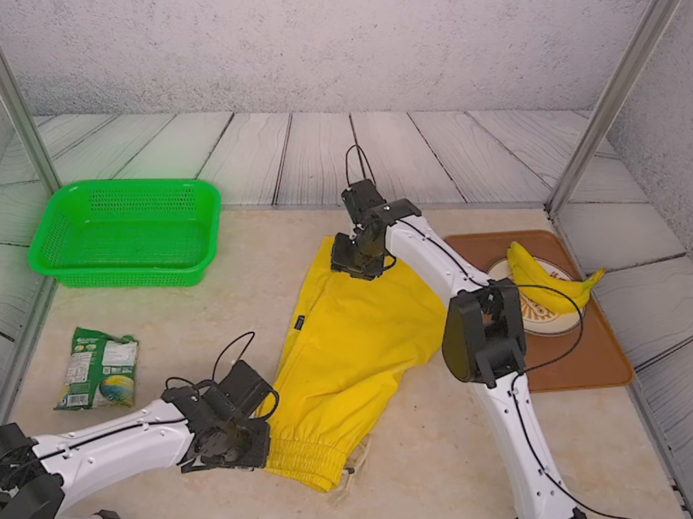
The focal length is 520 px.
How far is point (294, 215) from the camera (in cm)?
123.0
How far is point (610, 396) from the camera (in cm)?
92.7
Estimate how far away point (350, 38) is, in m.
0.964
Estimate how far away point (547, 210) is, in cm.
125.0
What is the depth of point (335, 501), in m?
0.807
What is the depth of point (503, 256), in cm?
109.8
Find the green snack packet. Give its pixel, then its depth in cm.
(102, 369), 93.7 cm
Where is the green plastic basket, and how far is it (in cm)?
(88, 233), 118.0 cm
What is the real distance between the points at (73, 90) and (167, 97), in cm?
18.5
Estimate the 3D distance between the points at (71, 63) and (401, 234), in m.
0.704
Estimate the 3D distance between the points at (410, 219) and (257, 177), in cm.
49.1
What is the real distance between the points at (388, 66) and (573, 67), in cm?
35.6
